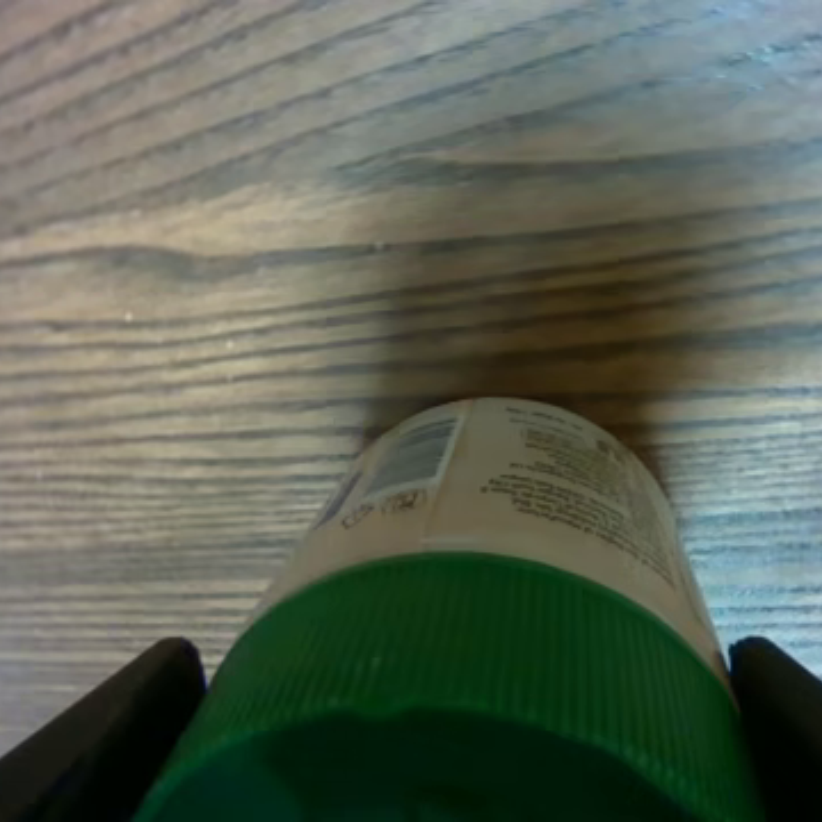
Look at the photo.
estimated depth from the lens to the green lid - 0.060 meters
